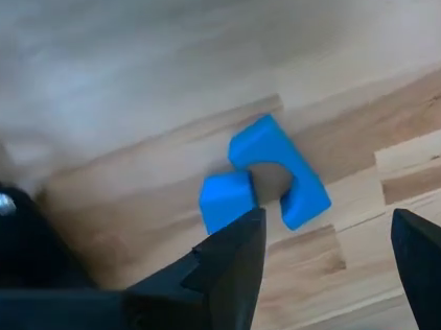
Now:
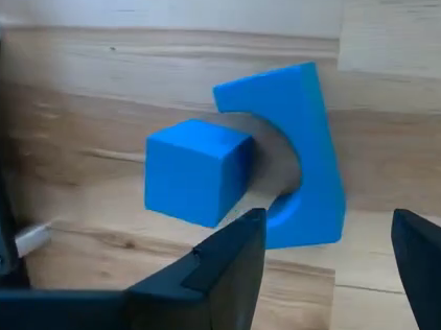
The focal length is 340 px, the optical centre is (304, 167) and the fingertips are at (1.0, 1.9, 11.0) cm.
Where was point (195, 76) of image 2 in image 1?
[204, 150]
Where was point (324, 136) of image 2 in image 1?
[293, 151]
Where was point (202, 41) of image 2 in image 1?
[196, 128]
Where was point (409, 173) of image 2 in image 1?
[349, 149]
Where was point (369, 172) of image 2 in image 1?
[327, 159]
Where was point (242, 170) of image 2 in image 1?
[254, 193]
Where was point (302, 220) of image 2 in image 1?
[304, 205]
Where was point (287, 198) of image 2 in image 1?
[288, 196]
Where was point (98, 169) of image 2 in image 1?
[155, 239]
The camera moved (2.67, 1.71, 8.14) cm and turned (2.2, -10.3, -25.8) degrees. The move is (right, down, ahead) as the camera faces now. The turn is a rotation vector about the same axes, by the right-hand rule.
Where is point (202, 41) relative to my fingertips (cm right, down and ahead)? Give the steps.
In image 1: (196, 128)
Lens distortion: small
Corrected for the turn = (196, 128) rotated by (-2.2, 10.3, 25.8) degrees = (282, 114)
Parallax in x = 282 - 202 = 80 px
Pixels from centre = 282 - 304 = -22 px
Depth = (focal length * move right - pixels from centre * move ahead) / parallax = (340 * 2.67 - (-22) * 8.14) / 80 = (907.8 - (-179.08)) / 80 = 1086.88 / 80 = 13.6 cm
Right of the camera = (x - centre x) * depth / focal length = (202 - 304) * 13.6 / 340 = -4.1 cm
Down from the camera = (y - centre y) * depth / focal length = (41 - 167) * 13.6 / 340 = -5.0 cm
Offset = (right, down, depth) - fingertips = (-4.1, -5.0, 13.6) - (1.0, 1.9, 11.0) = (-5.1, -6.9, 2.6) cm
Would the fingertips close on that exact spot? no
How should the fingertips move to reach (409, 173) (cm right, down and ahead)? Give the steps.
In image 1: (349, 149)
Lens distortion: small
Corrected for the turn = (349, 149) rotated by (-2.2, 10.3, 25.8) degrees = (412, 197)
Parallax in y = 197 - 173 = 24 px
Pixels from centre = 197 - 167 = 30 px
Depth = (focal length * move down - pixels from centre * move ahead) / parallax = (340 * 1.71 - 30 * 8.14) / 24 = (581.4 - 244.2) / 24 = 337.2 / 24 = 14.0 cm
Right of the camera = (x - centre x) * depth / focal length = (409 - 304) * 14.0 / 340 = 4.3 cm
Down from the camera = (y - centre y) * depth / focal length = (173 - 167) * 14.0 / 340 = 0.2 cm
Offset = (right, down, depth) - fingertips = (4.3, 0.2, 14.0) - (1.0, 1.9, 11.0) = (3.3, -1.7, 3.0) cm
Would the fingertips close on that exact spot? no
